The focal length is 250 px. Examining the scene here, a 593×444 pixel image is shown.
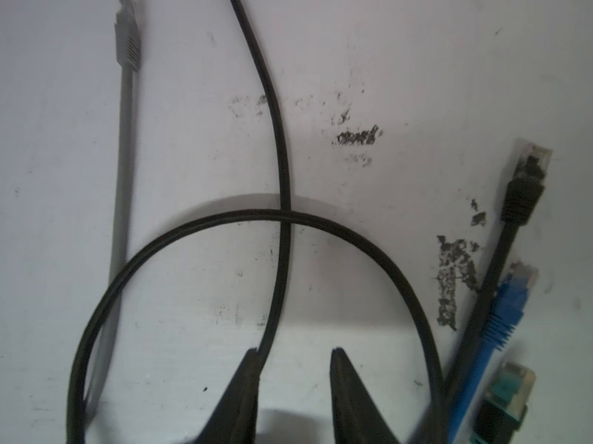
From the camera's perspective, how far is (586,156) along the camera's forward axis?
144 mm

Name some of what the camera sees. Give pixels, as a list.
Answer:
- thin black cable (280, 154)

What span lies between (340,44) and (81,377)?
0.236 metres

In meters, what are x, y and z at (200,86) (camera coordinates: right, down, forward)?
(-0.061, -0.082, 0.158)

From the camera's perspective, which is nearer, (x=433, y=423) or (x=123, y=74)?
(x=433, y=423)

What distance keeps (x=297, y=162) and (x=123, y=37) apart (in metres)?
0.140

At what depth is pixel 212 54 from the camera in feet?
0.528

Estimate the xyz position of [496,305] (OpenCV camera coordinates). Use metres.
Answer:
(0.102, 0.040, 0.129)

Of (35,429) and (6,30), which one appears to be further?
(6,30)

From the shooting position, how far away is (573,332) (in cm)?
13.3

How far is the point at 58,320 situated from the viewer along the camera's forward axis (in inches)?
5.62

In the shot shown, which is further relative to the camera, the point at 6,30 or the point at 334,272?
the point at 6,30

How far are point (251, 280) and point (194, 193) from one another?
0.060 metres

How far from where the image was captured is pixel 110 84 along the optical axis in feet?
0.527

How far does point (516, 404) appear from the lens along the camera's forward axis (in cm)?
12.0

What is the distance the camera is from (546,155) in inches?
5.50

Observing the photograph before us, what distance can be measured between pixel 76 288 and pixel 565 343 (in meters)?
0.271

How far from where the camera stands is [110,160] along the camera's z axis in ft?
0.505
